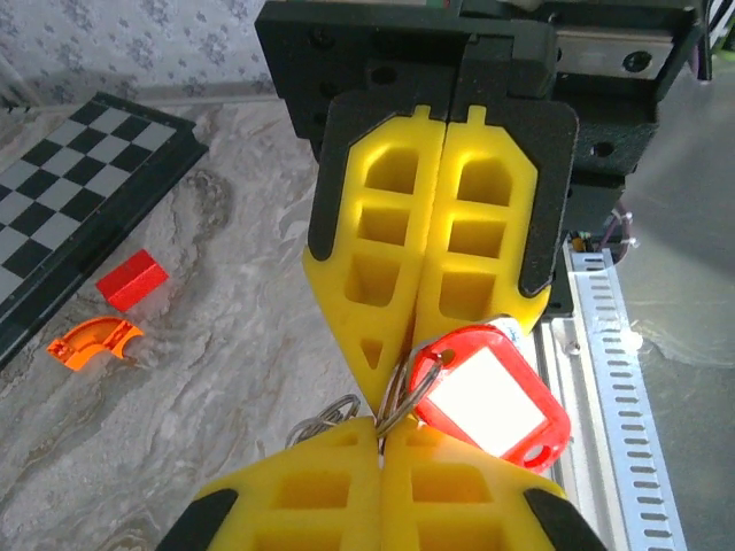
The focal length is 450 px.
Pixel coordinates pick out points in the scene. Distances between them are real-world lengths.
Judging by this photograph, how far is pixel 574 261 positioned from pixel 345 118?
414 mm

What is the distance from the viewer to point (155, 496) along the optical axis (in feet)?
1.22

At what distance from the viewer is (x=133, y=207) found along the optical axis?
52.5cm

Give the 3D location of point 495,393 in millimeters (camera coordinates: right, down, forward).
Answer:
(24, 23, 87)

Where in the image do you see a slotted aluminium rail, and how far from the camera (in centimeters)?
[603, 346], 40.5 centimeters

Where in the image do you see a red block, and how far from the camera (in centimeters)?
[132,279], 45.6 centimeters

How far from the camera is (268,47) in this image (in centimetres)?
11.2

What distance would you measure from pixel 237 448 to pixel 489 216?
36.6cm

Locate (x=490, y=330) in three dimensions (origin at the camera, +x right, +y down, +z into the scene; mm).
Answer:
(22, 10, 85)

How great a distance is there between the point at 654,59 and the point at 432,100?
0.181ft

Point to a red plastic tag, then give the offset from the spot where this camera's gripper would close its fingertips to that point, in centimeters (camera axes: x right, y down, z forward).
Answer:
(493, 396), offset (2.2, -1.2, -0.6)

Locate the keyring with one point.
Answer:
[327, 417]

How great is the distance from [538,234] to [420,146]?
3.0cm

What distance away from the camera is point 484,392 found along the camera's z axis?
0.285 feet

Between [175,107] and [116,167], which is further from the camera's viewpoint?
[175,107]

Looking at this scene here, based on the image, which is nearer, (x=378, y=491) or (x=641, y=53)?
(x=378, y=491)

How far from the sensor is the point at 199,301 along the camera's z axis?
18.48 inches

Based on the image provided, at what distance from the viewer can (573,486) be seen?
34.9 centimetres

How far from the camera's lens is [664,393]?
378 mm

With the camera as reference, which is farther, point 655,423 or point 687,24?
point 655,423

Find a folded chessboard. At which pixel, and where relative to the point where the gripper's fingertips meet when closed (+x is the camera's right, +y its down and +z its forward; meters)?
(69, 185), offset (-0.356, -0.141, 0.428)

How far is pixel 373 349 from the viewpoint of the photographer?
93 mm
